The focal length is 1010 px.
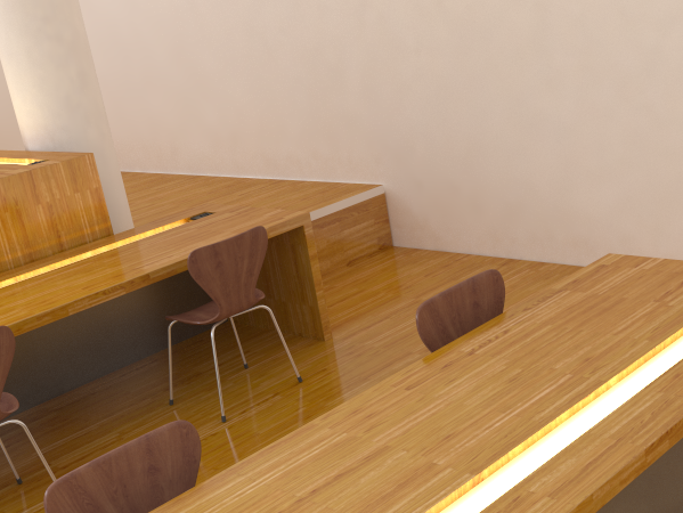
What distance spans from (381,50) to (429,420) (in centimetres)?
366

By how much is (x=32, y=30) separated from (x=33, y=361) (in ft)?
5.20

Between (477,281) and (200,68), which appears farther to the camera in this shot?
(200,68)

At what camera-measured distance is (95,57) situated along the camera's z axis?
7.72 meters

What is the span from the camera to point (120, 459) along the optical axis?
2209mm

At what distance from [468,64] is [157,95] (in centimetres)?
284

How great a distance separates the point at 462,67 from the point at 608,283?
253cm

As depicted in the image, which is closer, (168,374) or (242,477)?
(242,477)

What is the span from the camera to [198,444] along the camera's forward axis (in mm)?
2324

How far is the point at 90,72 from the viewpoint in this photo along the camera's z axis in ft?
16.8

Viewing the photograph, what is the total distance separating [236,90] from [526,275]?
2520 millimetres

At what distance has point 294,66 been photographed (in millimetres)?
6172

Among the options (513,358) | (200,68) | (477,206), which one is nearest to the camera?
(513,358)

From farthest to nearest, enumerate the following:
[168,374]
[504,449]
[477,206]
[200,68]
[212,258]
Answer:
[200,68] > [477,206] > [168,374] > [212,258] > [504,449]

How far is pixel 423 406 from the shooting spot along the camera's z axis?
236 cm

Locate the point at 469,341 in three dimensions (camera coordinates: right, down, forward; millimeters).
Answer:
(345, 229, 2707)

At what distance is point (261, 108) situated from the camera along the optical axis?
6517 mm

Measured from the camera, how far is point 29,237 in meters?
4.46

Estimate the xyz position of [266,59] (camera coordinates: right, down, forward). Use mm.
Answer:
(-458, -1203, 6340)

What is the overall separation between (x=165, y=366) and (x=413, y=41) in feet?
7.12

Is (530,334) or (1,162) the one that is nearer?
(530,334)

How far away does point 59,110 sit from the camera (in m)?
5.01

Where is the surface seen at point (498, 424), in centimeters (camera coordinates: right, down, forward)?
(35, 37, 220)
